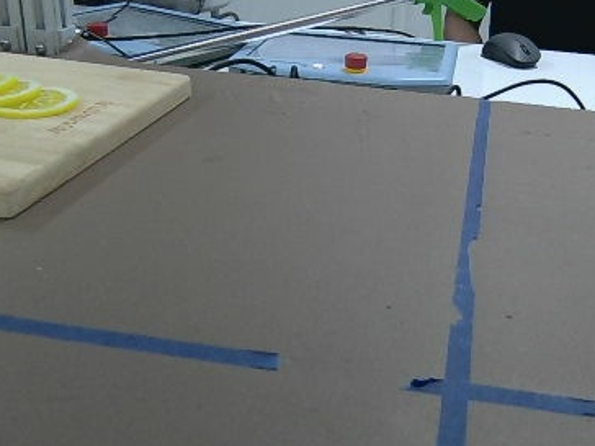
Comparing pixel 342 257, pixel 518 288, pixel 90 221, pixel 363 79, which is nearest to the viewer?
pixel 518 288

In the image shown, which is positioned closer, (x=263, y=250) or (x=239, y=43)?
(x=263, y=250)

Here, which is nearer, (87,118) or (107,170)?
(107,170)

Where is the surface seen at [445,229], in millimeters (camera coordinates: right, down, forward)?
(82, 4, 415)

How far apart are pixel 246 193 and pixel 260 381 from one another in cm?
17.6

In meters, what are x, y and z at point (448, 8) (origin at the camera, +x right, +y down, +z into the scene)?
(0.271, -0.385, 1.341)

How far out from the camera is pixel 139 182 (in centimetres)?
46.2

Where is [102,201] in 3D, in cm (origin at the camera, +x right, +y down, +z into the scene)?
(-10.8, -1.2, 43.5)

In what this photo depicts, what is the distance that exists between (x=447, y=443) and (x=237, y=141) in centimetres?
31.2

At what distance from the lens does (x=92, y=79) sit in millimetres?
589

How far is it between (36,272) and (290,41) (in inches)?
31.79

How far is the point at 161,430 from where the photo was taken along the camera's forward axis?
0.270 meters

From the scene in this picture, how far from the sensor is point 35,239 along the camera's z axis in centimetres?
39.4

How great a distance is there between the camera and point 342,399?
28.5 centimetres

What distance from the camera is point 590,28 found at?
58.99 inches

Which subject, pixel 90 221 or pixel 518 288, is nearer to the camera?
pixel 518 288

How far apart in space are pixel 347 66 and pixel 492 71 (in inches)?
11.28

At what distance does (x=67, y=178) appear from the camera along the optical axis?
0.455m

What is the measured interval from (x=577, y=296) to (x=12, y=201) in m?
0.292

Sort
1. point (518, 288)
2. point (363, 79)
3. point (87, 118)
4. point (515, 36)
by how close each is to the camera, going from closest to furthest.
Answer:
1. point (518, 288)
2. point (87, 118)
3. point (363, 79)
4. point (515, 36)

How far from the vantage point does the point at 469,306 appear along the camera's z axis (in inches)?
13.56

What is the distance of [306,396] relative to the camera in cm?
28.7

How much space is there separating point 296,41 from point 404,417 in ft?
2.964
